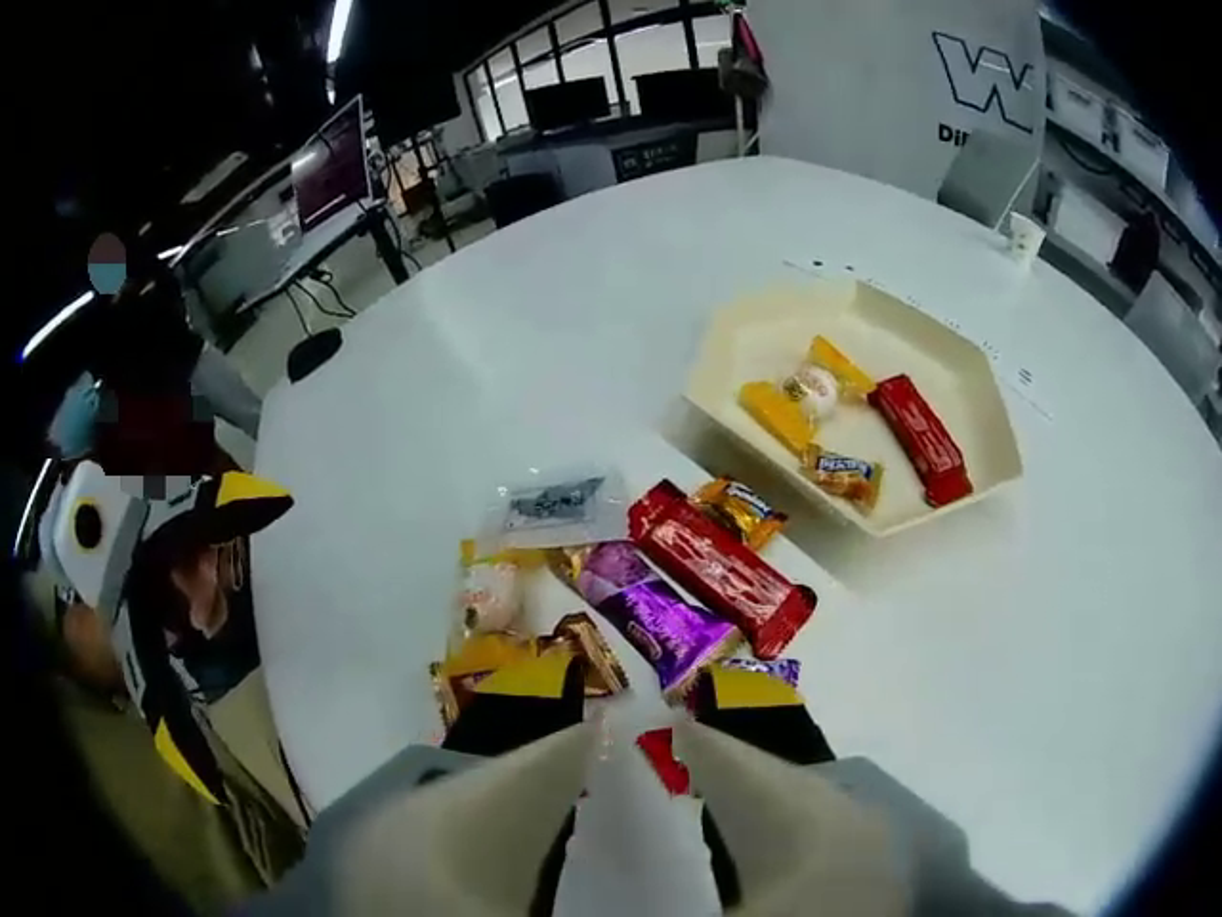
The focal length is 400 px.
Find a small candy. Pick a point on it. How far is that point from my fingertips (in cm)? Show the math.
Where the fingertips would meet: pixel (667, 642), depth ≈ 12.8 cm
Small candy: pixel (728, 501), depth ≈ 18.2 cm
Forward = object depth − fingertip depth = 18.2 − 12.8 = 5.4 cm
Right of the fingertips ≈ 3.2 cm
Down from the fingertips ≈ -4.5 cm
Straight-line distance = √(forward² + right² + down²) = √(5.4² + 3.2² + (-4.5)²) = 7.7 cm
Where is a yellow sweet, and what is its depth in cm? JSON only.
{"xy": [760, 400], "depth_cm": 20.8}
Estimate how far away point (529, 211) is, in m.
2.05
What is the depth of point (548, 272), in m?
0.38
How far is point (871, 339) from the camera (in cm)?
24.6
